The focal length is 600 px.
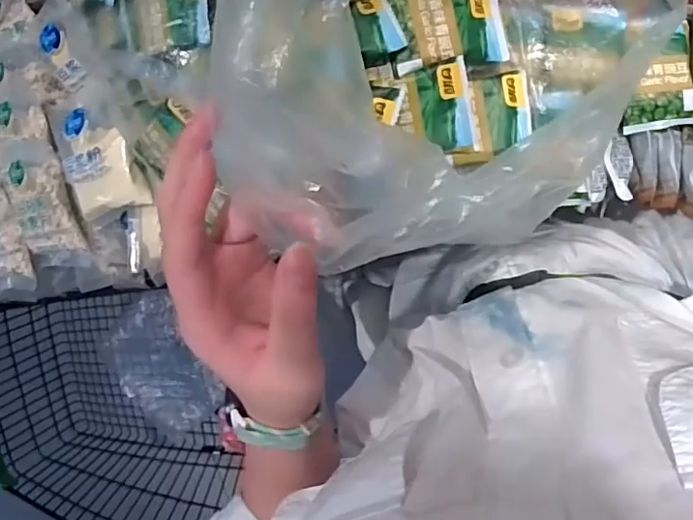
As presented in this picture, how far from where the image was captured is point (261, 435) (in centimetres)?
30.7

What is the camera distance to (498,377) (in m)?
0.29

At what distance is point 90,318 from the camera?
116.0cm

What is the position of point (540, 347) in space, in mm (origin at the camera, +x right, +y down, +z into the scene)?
(99, 45, 291)

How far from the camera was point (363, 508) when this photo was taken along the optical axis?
240 millimetres

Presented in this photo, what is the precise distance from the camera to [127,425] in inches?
46.86

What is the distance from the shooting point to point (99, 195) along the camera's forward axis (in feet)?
1.41

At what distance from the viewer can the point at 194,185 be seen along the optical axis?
216 millimetres

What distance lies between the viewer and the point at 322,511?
0.26 m

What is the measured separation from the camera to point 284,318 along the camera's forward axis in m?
0.25
